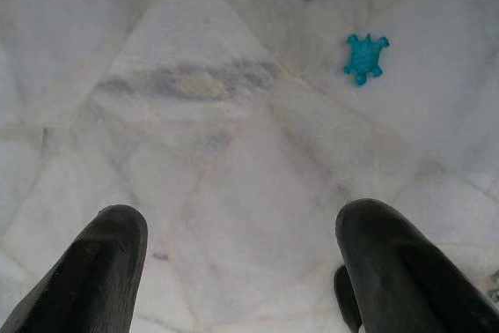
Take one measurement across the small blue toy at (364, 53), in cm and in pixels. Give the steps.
True span ≈ 9.0 cm
Edges: (358, 85), (369, 35)
Span in the image = √((369 - 358)² + (85 - 35)²) = 51 px
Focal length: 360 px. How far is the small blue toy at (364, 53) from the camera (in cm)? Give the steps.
Distance from the camera = focal length · true span / span in the image = 360 · 9.0 / 51 = 63.5 cm
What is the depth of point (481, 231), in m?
0.591
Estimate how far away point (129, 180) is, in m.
0.717
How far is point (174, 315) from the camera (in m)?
0.682
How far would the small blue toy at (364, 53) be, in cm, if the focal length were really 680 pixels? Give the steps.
Distance from the camera = focal length · true span / span in the image = 680 · 9.0 / 51 = 120.0 cm
